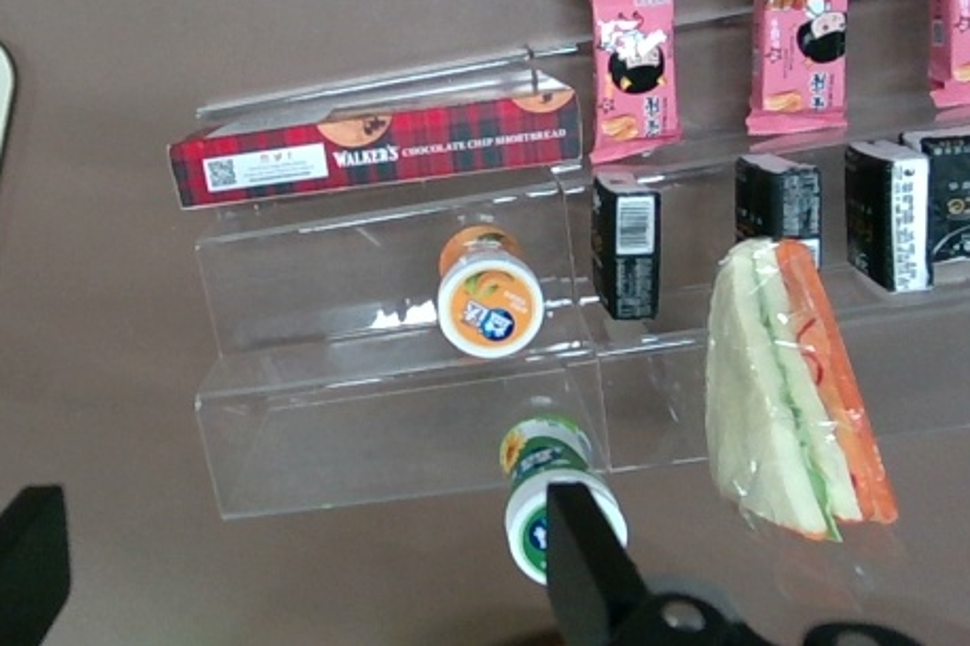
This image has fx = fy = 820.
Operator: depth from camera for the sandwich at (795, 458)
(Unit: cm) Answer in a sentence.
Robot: It's about 36.2cm away.
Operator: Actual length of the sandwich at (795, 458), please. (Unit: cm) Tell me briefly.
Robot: Estimated 13.7cm.
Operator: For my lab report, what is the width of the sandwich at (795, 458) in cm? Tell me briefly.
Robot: 7.5cm wide.
